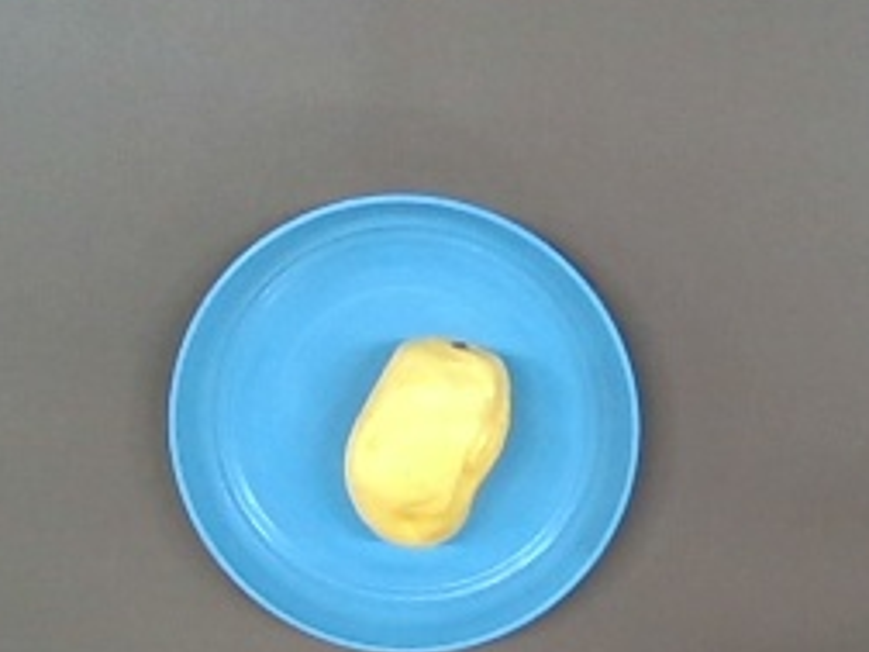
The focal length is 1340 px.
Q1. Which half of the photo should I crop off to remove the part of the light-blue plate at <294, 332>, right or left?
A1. Left.

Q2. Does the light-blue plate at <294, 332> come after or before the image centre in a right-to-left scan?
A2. After.

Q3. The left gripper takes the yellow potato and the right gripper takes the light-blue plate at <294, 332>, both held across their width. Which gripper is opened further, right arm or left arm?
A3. Right arm.

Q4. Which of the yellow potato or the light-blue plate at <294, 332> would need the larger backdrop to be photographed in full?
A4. The light-blue plate.

